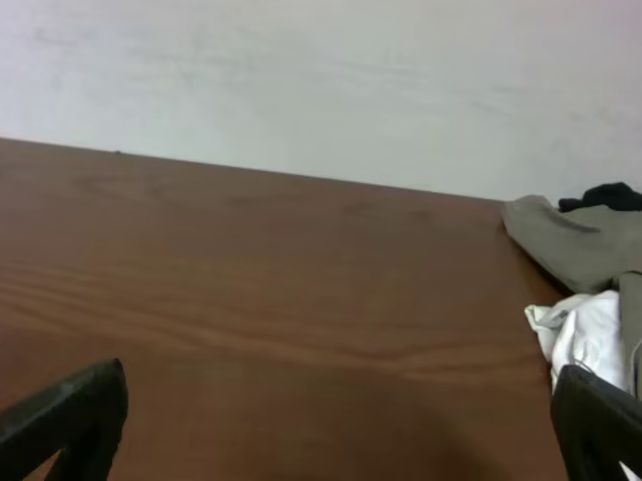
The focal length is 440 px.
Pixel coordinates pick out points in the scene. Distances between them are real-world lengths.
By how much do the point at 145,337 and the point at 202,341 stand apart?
0.043m

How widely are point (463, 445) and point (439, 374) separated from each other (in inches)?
2.29

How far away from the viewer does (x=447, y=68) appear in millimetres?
527

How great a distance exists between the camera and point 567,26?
48.7 centimetres

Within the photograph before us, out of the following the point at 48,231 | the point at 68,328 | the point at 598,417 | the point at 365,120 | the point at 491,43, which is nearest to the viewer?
the point at 598,417

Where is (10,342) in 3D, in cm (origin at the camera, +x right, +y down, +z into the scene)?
(-22.0, 7.3, 31.5)

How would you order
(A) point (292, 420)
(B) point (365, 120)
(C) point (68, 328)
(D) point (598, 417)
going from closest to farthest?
(D) point (598, 417) < (A) point (292, 420) < (C) point (68, 328) < (B) point (365, 120)

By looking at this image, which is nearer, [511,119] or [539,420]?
[539,420]

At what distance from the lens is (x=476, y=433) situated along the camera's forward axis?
279mm

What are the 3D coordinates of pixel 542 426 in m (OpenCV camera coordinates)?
(0.151, 0.127, 0.287)

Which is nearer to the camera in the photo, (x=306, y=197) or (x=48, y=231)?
(x=48, y=231)

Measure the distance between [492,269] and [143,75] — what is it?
0.497m

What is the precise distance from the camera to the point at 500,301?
40.4 centimetres

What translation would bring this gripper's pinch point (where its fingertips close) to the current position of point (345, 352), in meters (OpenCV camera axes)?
(0.015, 0.051, 0.238)

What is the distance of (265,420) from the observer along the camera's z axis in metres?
0.277

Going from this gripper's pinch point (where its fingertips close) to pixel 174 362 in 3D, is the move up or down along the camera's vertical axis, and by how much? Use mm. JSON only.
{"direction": "down", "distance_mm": 52}

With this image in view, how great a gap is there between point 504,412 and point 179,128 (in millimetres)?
524

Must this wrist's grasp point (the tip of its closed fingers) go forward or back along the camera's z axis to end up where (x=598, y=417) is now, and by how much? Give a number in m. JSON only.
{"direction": "back", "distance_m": 0.018}

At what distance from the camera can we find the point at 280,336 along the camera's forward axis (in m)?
0.343

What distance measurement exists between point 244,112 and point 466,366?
427mm

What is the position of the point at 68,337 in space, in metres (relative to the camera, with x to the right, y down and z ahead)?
(-0.184, 0.071, 0.323)

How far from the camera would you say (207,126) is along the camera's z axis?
0.599m

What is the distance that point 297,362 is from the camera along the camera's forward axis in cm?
32.1

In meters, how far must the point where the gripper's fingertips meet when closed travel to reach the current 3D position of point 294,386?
0.219

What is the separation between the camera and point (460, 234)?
1.668ft

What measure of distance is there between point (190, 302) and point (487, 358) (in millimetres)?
246

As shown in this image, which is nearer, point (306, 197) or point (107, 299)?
point (107, 299)
